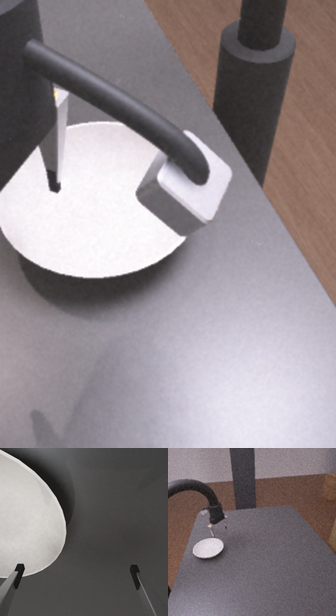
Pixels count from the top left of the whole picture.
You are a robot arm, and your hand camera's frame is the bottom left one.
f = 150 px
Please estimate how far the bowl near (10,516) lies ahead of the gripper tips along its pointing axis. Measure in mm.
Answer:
83mm or so.
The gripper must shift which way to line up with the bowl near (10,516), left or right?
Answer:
For the bowl near (10,516), it's left.
